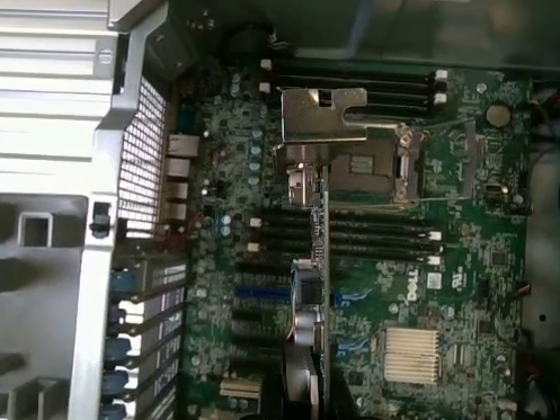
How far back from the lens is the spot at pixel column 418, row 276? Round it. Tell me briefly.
0.37 m from the camera.

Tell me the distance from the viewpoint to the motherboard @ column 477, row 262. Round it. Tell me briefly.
The camera is 0.37 m from the motherboard @ column 477, row 262.

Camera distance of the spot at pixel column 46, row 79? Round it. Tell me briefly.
The depth is 0.43 m.

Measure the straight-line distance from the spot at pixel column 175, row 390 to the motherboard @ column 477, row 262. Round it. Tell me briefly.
Close to 0.27 m.

